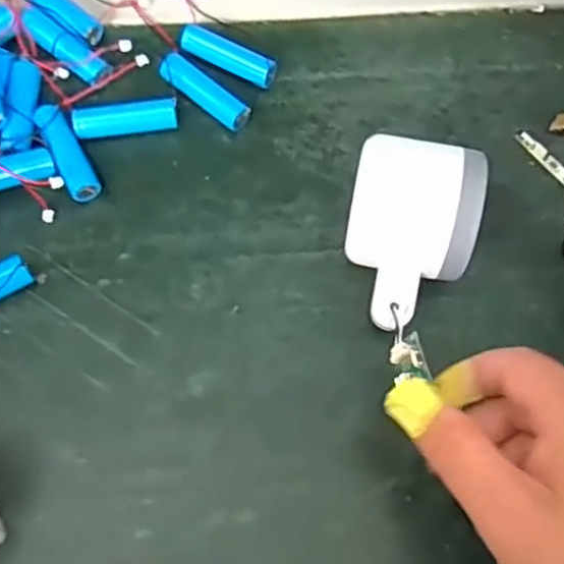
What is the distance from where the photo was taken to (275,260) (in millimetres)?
345

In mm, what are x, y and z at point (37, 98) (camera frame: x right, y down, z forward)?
(-122, -91, 371)

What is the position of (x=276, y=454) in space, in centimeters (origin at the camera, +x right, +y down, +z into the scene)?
(-0.2, 7.6, 30.5)

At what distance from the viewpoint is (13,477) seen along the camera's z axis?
30.8 cm

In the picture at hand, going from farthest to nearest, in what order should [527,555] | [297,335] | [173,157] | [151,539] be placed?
1. [173,157]
2. [297,335]
3. [151,539]
4. [527,555]

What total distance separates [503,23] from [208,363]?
0.823ft

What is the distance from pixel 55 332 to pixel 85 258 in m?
0.039

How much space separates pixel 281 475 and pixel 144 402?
71mm

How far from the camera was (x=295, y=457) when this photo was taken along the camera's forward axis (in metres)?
0.304

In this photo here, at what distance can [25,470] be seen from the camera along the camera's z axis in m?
0.309

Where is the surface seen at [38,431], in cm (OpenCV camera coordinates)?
(-10.9, 6.7, 31.5)

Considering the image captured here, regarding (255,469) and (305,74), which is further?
(305,74)

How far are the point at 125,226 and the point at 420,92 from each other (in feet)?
0.558

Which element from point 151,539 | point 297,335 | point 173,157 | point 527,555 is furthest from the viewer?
point 173,157

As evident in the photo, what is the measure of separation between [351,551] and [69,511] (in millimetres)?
123

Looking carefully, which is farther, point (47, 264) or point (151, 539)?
point (47, 264)

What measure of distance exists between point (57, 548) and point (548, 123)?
31.6 cm

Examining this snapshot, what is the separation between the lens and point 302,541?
29.1 cm

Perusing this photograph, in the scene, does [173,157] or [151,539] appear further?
[173,157]

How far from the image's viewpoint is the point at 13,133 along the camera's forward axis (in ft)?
1.172

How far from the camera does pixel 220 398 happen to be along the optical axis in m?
0.317

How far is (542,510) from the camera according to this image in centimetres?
21.4

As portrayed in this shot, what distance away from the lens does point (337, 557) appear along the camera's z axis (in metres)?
0.289
